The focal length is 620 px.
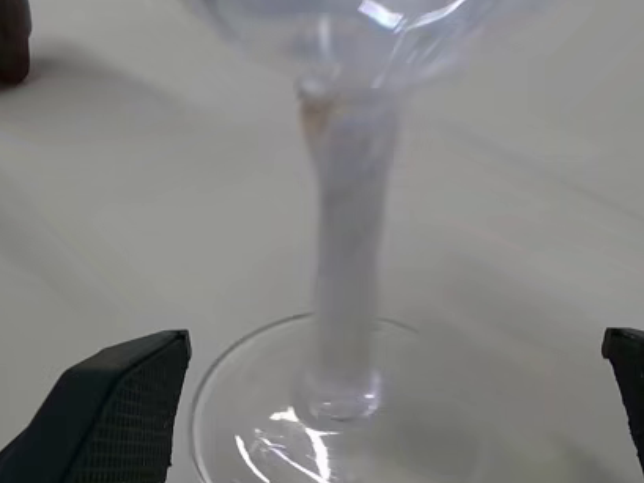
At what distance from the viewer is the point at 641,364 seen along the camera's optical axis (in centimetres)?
9.0

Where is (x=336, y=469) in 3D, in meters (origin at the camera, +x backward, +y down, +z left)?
(-0.151, 0.057, -0.003)

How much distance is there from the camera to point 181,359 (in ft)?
0.323

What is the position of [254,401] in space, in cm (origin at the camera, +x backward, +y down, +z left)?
(-16.5, 4.3, 1.8)

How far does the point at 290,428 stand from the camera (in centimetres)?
15.9

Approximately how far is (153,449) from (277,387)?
86mm

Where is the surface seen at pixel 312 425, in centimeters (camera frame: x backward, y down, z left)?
(-16.0, 4.8, 0.2)

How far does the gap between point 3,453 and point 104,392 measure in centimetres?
1.2

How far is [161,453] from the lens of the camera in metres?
0.086

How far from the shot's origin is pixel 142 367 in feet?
0.266

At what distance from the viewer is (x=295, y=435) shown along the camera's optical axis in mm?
158

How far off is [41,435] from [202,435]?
9.8 cm

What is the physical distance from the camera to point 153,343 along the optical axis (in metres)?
0.090

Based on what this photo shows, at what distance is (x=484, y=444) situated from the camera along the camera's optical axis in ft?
0.506

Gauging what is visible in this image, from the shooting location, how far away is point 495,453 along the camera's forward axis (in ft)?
0.499
